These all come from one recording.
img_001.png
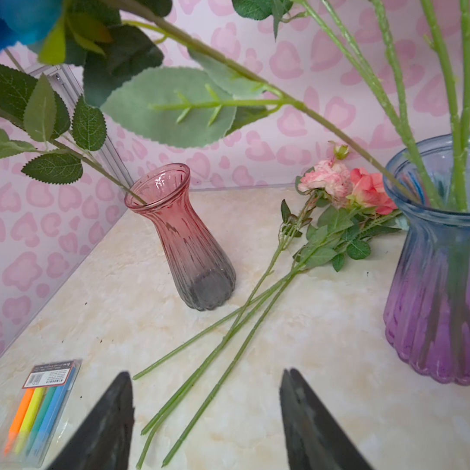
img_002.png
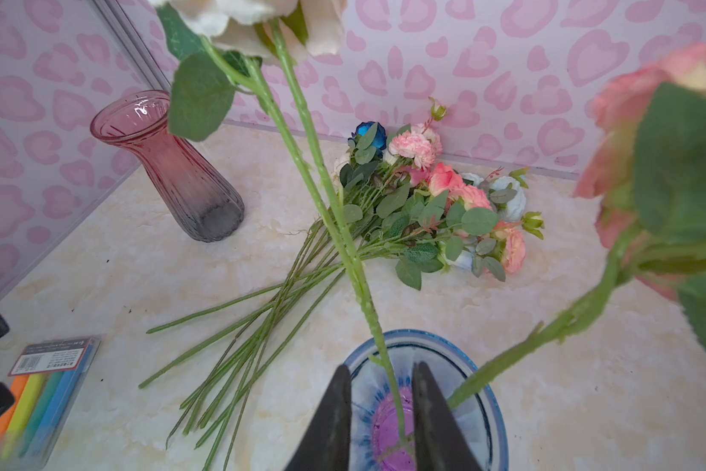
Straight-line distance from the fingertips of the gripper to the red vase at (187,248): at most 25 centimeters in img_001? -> no
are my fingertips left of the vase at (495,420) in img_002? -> yes
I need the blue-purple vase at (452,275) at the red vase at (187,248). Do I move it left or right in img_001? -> left
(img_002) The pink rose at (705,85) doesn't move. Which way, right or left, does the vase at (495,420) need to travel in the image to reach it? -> right
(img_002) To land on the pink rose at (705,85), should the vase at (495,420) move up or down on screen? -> up
